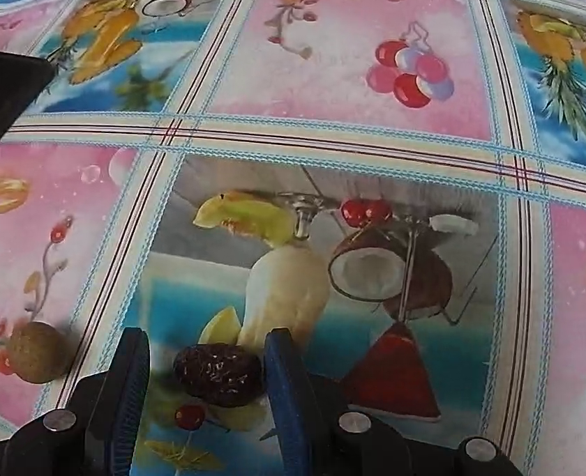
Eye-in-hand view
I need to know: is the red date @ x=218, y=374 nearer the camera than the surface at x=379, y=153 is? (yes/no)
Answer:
Yes.
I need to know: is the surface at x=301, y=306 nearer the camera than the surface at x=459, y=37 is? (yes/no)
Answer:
Yes.
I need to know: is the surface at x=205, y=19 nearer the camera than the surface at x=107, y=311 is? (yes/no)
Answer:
No.
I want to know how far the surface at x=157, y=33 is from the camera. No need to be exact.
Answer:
22 cm.
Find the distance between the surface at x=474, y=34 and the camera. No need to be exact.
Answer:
19 cm.
